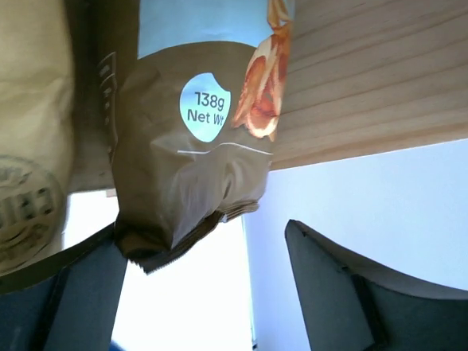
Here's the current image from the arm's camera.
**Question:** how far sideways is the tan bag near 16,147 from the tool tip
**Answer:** left by 0.069 m

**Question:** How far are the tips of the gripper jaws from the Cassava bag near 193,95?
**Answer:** 0.067 m

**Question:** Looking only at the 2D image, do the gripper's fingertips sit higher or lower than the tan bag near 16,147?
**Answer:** lower

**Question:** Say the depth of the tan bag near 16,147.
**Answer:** 0.109 m

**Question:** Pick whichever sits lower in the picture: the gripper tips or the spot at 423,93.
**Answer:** the gripper tips

